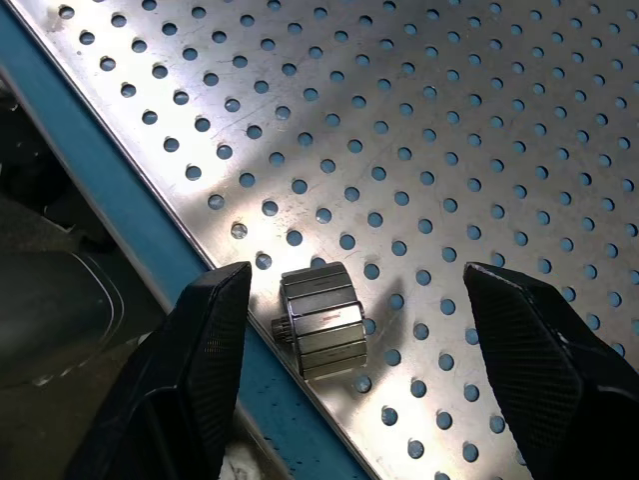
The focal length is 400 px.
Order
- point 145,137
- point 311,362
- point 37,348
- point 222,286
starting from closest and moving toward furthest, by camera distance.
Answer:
1. point 222,286
2. point 311,362
3. point 145,137
4. point 37,348

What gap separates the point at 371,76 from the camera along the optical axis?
0.187 meters

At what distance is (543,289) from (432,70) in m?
0.149

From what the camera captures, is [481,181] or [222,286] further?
[481,181]

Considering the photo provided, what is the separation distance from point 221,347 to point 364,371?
3.56 inches

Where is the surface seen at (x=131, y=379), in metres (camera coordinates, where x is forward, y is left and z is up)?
(0.061, 0.029, -0.022)

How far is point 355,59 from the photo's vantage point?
0.188 m

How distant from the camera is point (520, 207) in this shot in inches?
7.17

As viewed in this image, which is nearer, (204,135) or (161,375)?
(161,375)

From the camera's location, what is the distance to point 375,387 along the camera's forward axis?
0.495ft

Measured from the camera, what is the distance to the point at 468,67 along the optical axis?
0.197 meters

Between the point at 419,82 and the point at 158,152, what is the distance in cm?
12.7

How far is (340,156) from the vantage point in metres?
0.175

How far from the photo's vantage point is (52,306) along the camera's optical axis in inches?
10.89

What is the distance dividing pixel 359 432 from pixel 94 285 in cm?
26.7

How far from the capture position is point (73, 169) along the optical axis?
0.514 feet

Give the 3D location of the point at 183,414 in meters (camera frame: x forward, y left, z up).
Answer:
(0.060, 0.020, -0.027)

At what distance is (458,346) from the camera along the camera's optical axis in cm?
16.0

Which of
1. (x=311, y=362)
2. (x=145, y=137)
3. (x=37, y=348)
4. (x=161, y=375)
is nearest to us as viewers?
(x=161, y=375)

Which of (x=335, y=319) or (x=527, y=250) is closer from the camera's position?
(x=335, y=319)

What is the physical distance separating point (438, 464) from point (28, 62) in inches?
9.23

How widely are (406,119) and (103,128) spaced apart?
13.5cm

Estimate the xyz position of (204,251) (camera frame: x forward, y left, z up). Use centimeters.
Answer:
(15.5, 4.4, -0.4)
